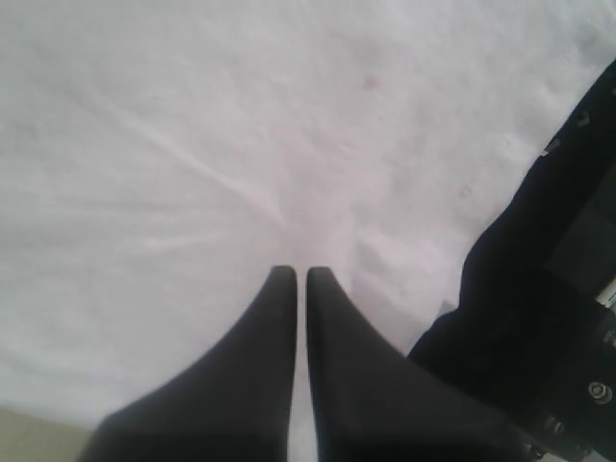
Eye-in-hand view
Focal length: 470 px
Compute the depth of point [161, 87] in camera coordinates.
153 millimeters

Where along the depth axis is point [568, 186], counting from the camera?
341 millimeters

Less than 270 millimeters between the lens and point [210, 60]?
yes

